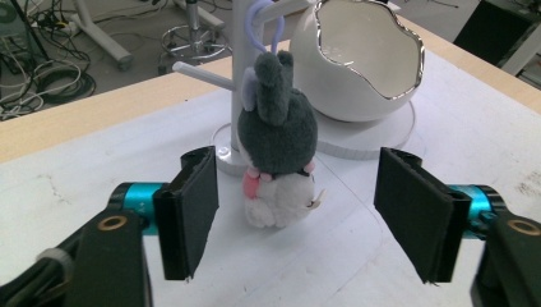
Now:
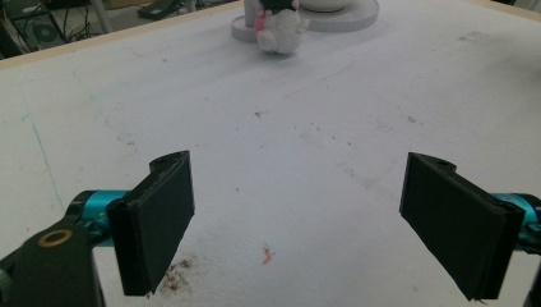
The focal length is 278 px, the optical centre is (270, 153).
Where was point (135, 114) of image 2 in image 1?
out of view
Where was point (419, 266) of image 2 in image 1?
out of view
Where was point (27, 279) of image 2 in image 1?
on the gripper
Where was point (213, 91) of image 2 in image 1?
out of view
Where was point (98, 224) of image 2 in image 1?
on the gripper
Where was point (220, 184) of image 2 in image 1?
out of view
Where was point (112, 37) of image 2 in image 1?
[40, 123]
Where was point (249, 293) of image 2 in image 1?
out of view
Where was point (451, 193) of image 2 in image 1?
on the gripper
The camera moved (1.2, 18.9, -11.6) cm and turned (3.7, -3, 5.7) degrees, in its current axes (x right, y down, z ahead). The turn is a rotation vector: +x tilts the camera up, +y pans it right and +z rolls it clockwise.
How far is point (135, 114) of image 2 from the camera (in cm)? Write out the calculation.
Same point in image 1: out of view, so can't triangulate
Depth ≈ 26.2 cm
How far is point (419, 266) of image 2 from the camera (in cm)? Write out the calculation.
Same point in image 1: out of view, so can't triangulate
Depth ≈ 16.6 cm
